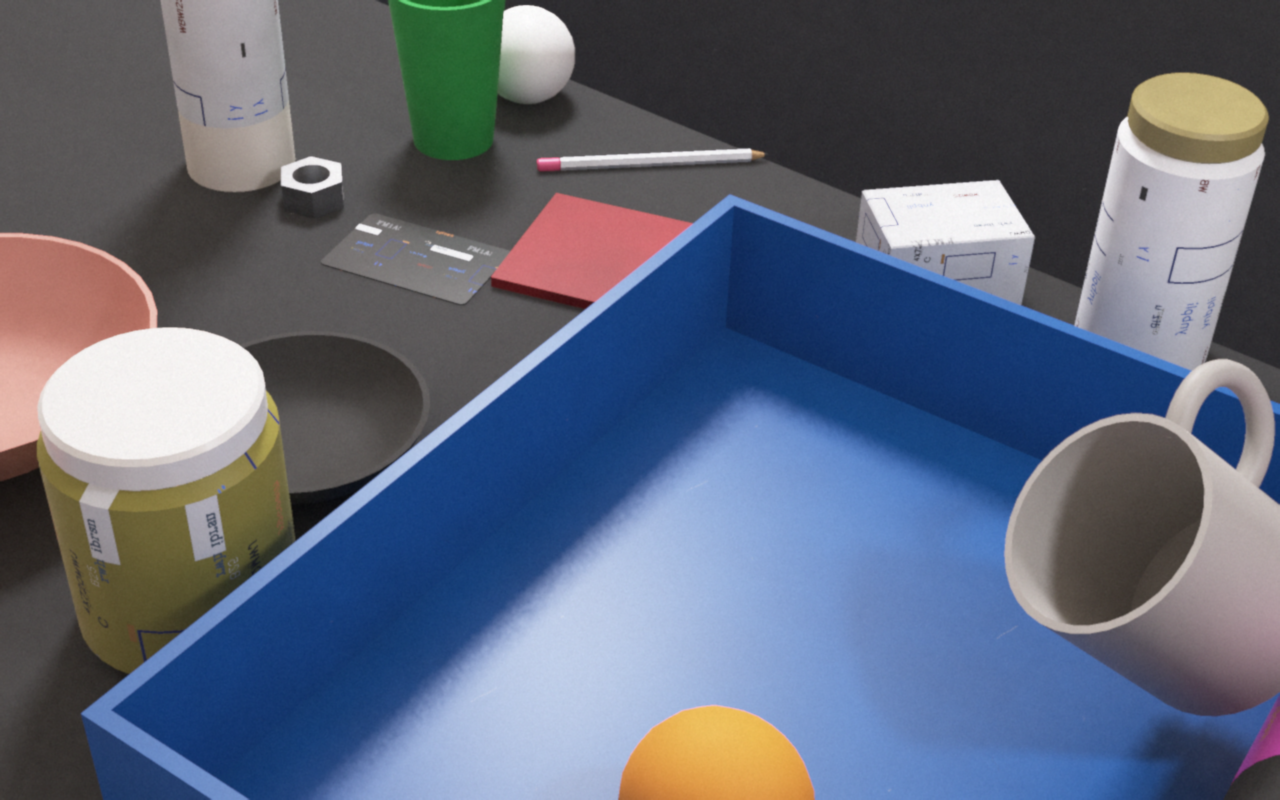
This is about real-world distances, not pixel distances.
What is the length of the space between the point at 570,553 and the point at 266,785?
0.545ft

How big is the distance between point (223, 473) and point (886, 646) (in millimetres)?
271

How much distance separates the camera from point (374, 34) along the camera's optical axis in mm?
1117

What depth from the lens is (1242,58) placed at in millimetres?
1013

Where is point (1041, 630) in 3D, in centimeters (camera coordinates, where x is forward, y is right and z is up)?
(71.9, 16.4, -9.4)

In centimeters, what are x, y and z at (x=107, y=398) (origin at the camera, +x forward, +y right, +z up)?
(64.4, -19.5, 0.1)

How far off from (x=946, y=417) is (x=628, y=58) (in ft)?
1.907

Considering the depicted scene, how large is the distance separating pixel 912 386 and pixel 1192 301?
0.444 feet

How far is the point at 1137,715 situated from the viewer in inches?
26.94

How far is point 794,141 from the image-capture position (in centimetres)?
125.5

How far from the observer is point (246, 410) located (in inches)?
25.22

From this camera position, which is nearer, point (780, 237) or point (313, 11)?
point (780, 237)

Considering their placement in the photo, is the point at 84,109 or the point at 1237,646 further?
the point at 84,109

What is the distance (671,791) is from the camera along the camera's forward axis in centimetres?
57.5

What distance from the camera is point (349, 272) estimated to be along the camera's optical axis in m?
0.910

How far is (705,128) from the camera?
1.303 metres

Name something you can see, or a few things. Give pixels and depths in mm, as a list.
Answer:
- box [952, 233]: 862 mm
- jar [1173, 215]: 788 mm

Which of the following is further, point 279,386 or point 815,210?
point 815,210
